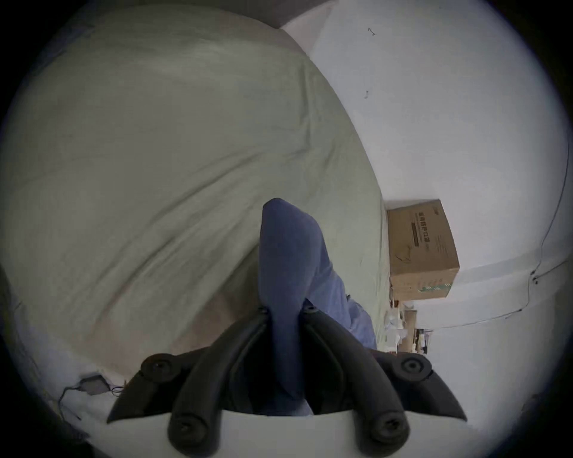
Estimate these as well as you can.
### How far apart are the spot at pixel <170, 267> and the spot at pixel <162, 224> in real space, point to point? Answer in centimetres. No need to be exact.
3 centimetres

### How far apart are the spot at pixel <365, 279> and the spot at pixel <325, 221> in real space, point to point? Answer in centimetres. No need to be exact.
28 centimetres

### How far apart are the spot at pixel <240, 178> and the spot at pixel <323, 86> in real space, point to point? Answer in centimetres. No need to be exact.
74 centimetres

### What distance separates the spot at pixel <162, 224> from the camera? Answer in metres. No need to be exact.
0.10 metres

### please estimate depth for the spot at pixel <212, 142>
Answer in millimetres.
143 millimetres

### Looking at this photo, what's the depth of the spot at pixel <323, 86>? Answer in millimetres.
567 millimetres

